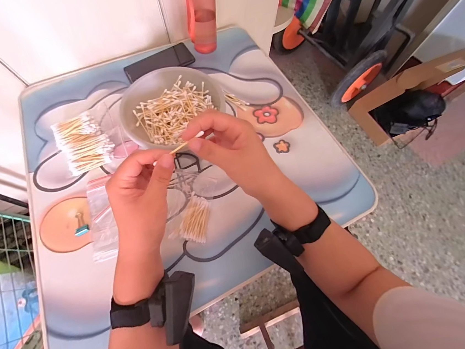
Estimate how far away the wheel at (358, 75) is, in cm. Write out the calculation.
Opposite edges: (331, 105), (386, 50)
Actual span ≈ 37.2 cm
Span in pixels = sqrt((386 - 331)^2 + (105 - 50)^2) = 78 px
Focal length ≈ 200 px
Depth = focal length * actual span / span in pixels = 200 * 37.2 / 78 = 95.4 cm
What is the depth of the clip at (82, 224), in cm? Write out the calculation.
Opposite edges: (80, 212), (79, 236)
Actual span ≈ 4.1 cm
Span in pixels = sqrt((80 - 79)^2 + (236 - 212)^2) = 24 px
Depth = focal length * actual span / span in pixels = 200 * 4.1 / 24 = 34.2 cm
